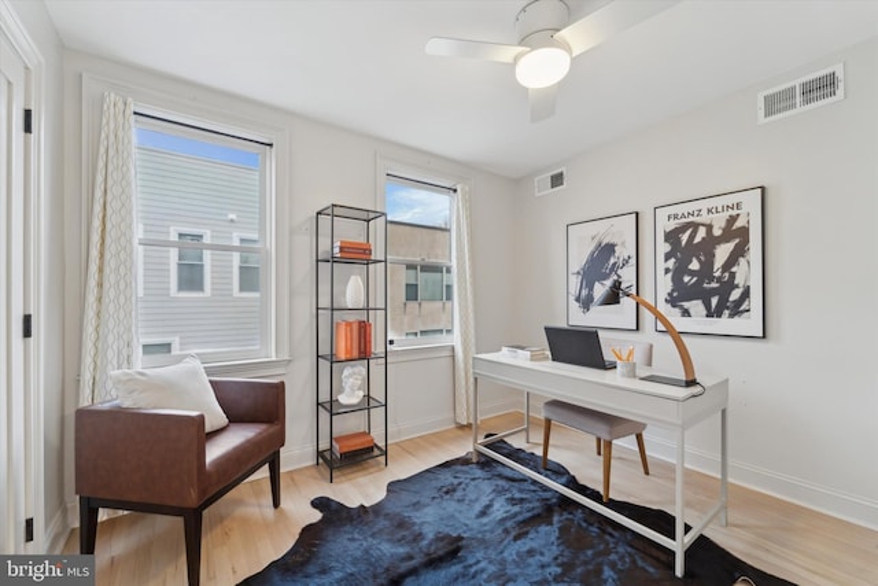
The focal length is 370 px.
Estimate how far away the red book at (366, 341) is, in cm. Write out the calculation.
Edges: (365, 320), (366, 358)
Real span ≈ 27.9 cm
Span in the image = √((366 − 365)² + (358 − 320)²) = 38 px
Depth = focal length × real span / span in the image = 370 × 27.9 / 38 = 271.7 cm
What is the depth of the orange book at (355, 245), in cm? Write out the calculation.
Edges: (334, 243), (371, 246)
Real span ≈ 27.5 cm
Span in the image = √((371 − 334)² + (246 − 243)²) = 37 px
Depth = focal length × real span / span in the image = 370 × 27.5 / 37 = 275.0 cm
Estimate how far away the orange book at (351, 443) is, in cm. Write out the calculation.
Edges: (332, 446), (374, 439)
Real span ≈ 31.0 cm
Span in the image = √((374 − 332)² + (446 − 439)²) = 43 px
Depth = focal length × real span / span in the image = 370 × 31.0 / 43 = 266.7 cm
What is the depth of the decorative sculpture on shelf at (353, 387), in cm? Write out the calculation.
Edges: (356, 365), (348, 405)
Real span ≈ 30.8 cm
Span in the image = √((356 − 348)² + (405 − 365)²) = 41 px
Depth = focal length × real span / span in the image = 370 × 30.8 / 41 = 278.0 cm
